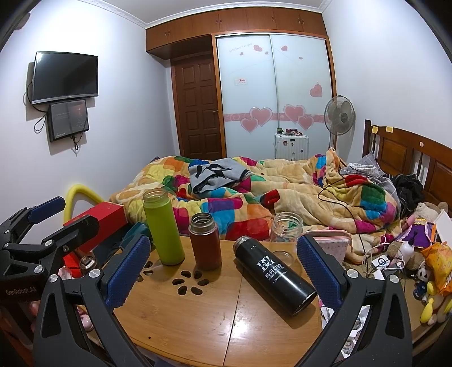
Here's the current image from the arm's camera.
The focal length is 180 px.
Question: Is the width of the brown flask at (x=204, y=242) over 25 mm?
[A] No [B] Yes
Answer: B

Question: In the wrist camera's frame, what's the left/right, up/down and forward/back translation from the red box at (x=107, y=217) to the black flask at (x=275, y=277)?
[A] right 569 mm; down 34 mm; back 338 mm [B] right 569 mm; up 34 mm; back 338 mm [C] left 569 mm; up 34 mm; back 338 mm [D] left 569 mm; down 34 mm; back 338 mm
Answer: A

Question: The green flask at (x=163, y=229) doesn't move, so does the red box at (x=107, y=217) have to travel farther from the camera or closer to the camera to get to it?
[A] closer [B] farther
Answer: A

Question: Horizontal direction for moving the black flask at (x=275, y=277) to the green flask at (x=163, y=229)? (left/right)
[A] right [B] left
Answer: B

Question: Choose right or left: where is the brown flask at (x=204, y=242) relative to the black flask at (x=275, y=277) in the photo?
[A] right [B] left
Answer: B

